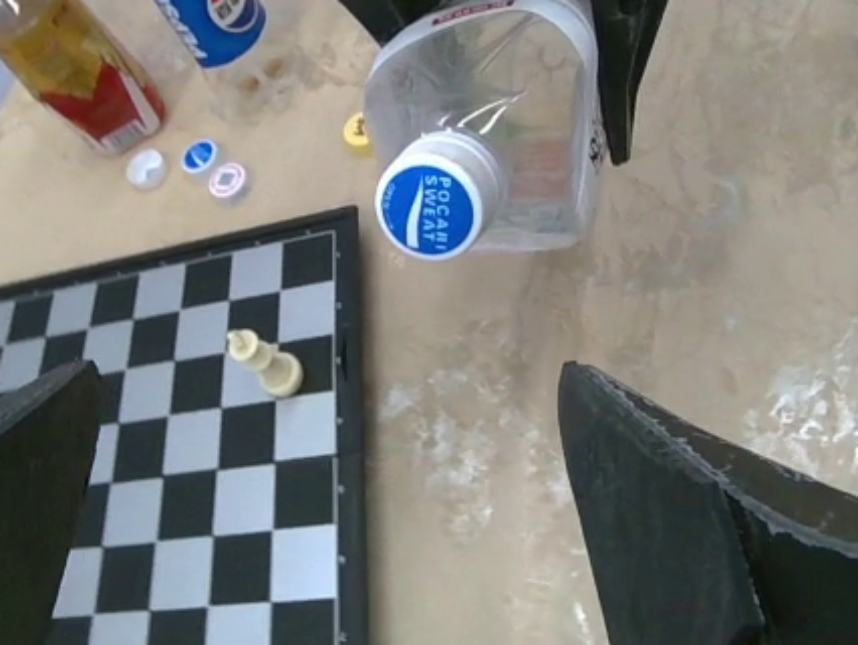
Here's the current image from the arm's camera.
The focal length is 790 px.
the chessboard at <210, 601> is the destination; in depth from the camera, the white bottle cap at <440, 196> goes farther
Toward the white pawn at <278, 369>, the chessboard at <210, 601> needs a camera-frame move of 32 millimetres to the right, 116 millimetres up and 32 millimetres forward.
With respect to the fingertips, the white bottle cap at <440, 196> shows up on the right side of the frame.
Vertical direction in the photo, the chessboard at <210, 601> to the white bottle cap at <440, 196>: up.
